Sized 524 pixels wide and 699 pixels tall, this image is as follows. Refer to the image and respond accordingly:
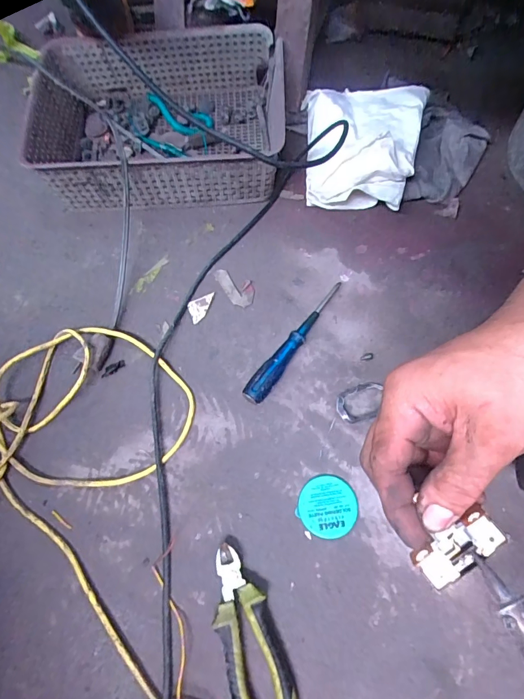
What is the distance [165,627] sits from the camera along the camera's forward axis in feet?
1.323

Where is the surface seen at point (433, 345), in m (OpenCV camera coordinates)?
(0.216, -0.005, 0.509)

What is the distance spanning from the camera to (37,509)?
0.449m

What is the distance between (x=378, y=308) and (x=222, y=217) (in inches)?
10.21

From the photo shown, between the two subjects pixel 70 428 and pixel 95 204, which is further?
pixel 95 204

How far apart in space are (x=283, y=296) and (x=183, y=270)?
0.145 m

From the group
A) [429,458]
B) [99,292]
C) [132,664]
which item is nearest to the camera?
[429,458]

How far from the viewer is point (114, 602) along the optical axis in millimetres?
412

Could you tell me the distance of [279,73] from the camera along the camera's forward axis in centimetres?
54.2

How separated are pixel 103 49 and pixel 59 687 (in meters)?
0.804

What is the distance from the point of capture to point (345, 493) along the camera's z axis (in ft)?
1.459

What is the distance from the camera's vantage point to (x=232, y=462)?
46.6 centimetres

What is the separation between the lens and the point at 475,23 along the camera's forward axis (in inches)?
29.85

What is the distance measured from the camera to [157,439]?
18.63 inches

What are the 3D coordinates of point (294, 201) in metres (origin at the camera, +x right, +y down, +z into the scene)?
(0.048, -0.220, 0.598)

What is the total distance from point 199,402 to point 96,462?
137 mm

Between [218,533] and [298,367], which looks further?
[298,367]

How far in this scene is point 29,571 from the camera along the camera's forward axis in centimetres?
42.6

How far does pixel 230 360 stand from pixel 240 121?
39.2cm

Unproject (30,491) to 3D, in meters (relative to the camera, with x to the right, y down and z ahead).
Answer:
(-0.262, 0.161, 0.456)

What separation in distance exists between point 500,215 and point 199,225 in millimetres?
435

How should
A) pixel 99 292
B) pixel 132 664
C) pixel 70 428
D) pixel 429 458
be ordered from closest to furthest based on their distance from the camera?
pixel 429 458 → pixel 132 664 → pixel 70 428 → pixel 99 292

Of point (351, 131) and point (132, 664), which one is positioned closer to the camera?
point (132, 664)
